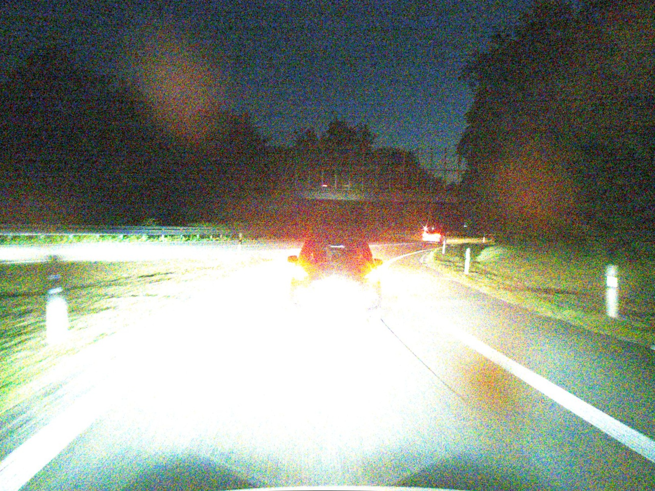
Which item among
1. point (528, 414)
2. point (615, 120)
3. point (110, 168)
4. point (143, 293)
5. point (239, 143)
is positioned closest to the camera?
point (528, 414)

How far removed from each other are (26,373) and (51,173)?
50.6 m

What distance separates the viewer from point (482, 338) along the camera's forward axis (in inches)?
423

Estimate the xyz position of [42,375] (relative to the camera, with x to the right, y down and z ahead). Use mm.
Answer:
(-2710, 1181, 6266)

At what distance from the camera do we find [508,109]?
3579 centimetres

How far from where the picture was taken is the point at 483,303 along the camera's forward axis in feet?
55.1

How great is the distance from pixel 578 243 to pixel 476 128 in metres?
10.00

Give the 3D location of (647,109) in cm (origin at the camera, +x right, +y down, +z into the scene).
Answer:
(958, -390, 1990)

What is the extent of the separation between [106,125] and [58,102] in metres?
7.17

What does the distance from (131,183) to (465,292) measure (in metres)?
47.8

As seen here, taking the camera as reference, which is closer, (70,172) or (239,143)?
(70,172)

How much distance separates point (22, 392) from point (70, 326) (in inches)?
156

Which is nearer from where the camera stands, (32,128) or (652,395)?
(652,395)

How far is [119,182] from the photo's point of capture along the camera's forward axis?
60281 mm

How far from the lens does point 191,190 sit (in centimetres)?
7014

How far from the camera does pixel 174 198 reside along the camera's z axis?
2830 inches

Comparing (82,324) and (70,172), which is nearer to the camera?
(82,324)

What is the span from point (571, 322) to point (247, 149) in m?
67.7

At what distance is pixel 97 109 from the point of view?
61.7 m

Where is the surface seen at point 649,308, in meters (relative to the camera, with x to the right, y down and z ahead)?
(7.51, 1.40, 15.51)

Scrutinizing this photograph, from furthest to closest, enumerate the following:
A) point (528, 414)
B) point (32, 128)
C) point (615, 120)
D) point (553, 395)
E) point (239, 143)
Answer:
point (239, 143)
point (32, 128)
point (615, 120)
point (553, 395)
point (528, 414)

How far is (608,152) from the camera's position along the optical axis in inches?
942

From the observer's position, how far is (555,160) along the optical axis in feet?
91.2
